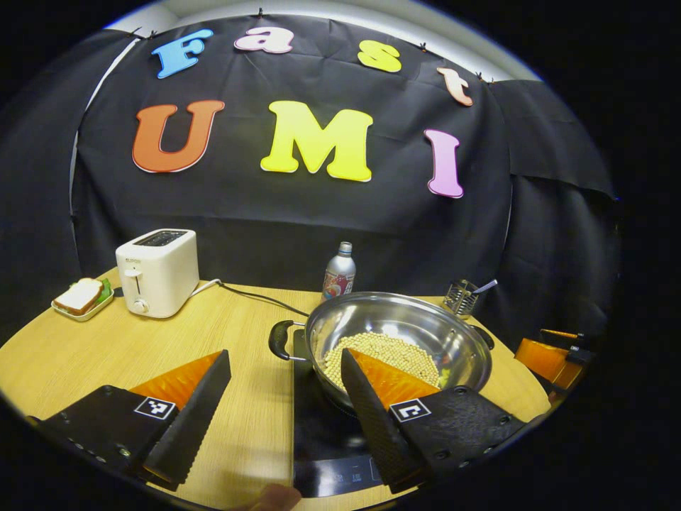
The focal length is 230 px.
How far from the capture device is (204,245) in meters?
0.61

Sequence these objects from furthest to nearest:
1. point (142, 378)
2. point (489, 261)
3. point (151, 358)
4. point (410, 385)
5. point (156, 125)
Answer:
point (489, 261) → point (156, 125) → point (151, 358) → point (142, 378) → point (410, 385)

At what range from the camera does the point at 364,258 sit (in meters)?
0.75

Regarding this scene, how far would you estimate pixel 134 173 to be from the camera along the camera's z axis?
44.1 centimetres

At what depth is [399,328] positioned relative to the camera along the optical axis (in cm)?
35.8

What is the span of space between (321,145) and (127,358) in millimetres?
764

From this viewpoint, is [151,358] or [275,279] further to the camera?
[275,279]

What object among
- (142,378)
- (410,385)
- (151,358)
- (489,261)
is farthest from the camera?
(489,261)

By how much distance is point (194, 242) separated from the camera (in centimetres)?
45.9

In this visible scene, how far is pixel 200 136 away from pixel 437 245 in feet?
2.90

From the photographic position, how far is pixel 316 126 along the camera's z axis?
60.0cm

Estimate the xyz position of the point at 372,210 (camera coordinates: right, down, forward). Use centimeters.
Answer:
(10.6, -16.3, 71.8)

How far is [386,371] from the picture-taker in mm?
113

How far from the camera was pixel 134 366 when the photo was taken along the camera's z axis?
0.19 m

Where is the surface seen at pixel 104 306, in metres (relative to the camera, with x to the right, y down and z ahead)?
(-0.493, 0.126, 0.272)

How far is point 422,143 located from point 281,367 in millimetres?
861

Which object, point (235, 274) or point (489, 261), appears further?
point (489, 261)

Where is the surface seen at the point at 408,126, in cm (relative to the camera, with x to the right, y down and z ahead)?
(27.3, -51.9, 67.5)

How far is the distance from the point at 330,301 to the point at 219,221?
0.49m

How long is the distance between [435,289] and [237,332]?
0.71 meters

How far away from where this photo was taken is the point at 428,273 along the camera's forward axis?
0.79 metres

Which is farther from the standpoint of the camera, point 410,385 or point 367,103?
point 367,103

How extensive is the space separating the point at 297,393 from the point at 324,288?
265mm
